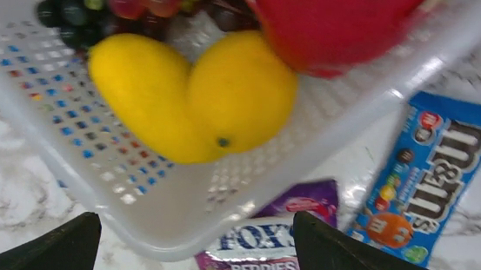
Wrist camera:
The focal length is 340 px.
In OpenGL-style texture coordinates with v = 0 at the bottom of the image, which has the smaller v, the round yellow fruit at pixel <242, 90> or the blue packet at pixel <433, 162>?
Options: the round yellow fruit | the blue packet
the blue packet

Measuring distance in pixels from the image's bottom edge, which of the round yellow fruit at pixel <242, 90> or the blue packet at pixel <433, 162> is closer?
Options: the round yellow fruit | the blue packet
the blue packet

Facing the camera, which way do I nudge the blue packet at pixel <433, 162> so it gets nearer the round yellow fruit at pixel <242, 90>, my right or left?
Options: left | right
right

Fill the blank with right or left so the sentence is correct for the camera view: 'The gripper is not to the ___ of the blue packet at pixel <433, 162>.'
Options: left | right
right

